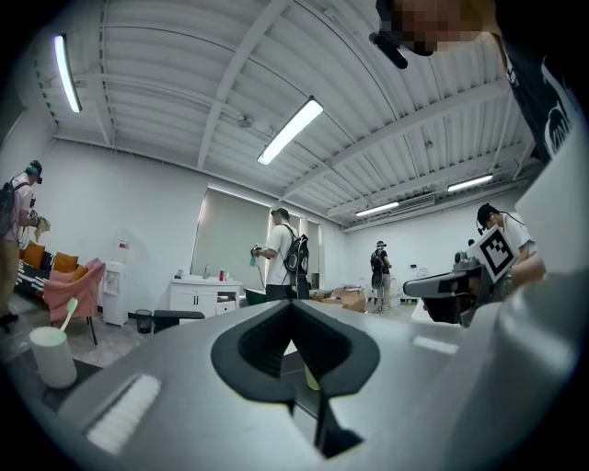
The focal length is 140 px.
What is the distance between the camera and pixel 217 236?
2490 millimetres

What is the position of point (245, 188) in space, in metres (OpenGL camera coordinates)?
(-1.096, 1.054, -3.014)

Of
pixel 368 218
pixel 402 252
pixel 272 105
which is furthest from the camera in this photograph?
pixel 368 218

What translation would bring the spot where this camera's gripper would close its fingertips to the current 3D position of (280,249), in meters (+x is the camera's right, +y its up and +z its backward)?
(-0.146, -0.120, -1.377)

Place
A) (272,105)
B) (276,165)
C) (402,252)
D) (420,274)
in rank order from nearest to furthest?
1. (272,105)
2. (276,165)
3. (420,274)
4. (402,252)

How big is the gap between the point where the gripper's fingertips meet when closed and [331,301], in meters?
2.83

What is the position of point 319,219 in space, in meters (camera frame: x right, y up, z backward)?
(0.888, 0.479, -4.523)

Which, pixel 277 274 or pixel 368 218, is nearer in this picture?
pixel 277 274

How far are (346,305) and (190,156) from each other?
12.996 ft

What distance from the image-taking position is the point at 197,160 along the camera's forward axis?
2130mm

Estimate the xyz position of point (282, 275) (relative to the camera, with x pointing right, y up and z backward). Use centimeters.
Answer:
(-10.7, -45.0, -145.4)

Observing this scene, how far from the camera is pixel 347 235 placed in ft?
16.84

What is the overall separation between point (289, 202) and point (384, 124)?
108.98 inches

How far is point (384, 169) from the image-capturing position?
2.37 metres

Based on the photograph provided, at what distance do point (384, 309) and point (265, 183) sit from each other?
13.924 ft

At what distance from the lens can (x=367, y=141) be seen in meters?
1.71

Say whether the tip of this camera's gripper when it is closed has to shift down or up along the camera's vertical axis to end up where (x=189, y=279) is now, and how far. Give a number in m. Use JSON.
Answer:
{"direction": "down", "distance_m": 0.669}

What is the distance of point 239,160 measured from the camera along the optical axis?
233.3cm

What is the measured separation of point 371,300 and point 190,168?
19.374 feet

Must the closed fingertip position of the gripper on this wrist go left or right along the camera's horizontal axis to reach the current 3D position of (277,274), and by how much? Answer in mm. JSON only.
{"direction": "left", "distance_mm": 175}

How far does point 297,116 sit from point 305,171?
1443 mm

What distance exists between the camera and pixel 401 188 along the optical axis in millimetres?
2689

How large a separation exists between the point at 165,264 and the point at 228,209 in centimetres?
158.6

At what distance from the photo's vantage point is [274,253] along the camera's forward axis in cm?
145.6

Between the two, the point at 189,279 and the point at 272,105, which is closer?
the point at 272,105

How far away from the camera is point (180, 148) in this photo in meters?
1.84

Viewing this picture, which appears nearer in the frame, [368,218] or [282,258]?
[282,258]
